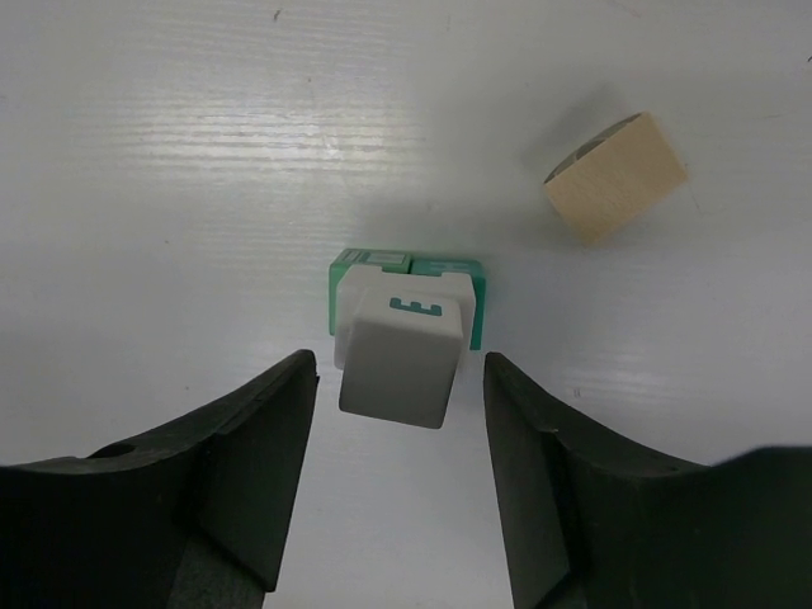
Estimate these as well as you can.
If pixel rows were numbered from the bottom of the photo upward, which of the teal-green block at x=449, y=267 or the pale tan rounded block at x=627, y=168 would sit on a lower-numbered row?
the teal-green block
Which side edge of the image is the pale tan rounded block at x=627, y=168 not close to, left or right?
left
From the wrist camera's view, which side of the pale tan rounded block at x=627, y=168 faces toward the gripper: left or right?
left
In a Cartesian frame with y pointing up over the image, would subtracting the y of the teal-green block at x=449, y=267 from the y of the pale tan rounded block at x=627, y=168 give a positive or negative number?
positive
